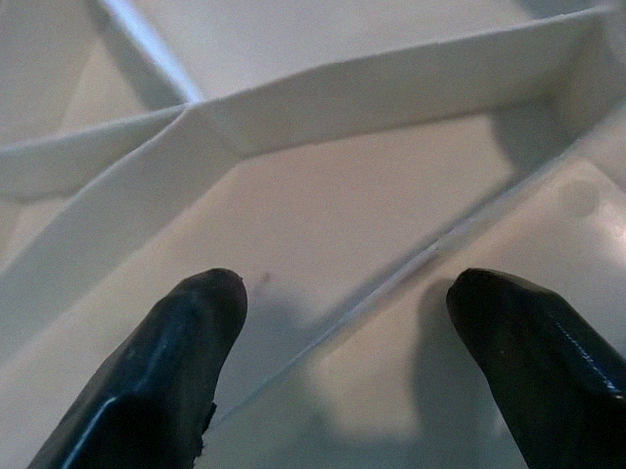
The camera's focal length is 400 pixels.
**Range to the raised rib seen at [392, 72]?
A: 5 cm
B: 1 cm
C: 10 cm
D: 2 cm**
C

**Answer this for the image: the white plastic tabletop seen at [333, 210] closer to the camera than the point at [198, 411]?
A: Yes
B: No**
B

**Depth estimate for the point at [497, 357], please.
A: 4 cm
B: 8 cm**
B

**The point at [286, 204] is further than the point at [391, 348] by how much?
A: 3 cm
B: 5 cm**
A

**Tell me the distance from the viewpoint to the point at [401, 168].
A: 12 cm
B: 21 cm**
A

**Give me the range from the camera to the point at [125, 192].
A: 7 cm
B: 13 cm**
B

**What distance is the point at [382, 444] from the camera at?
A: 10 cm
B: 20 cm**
A

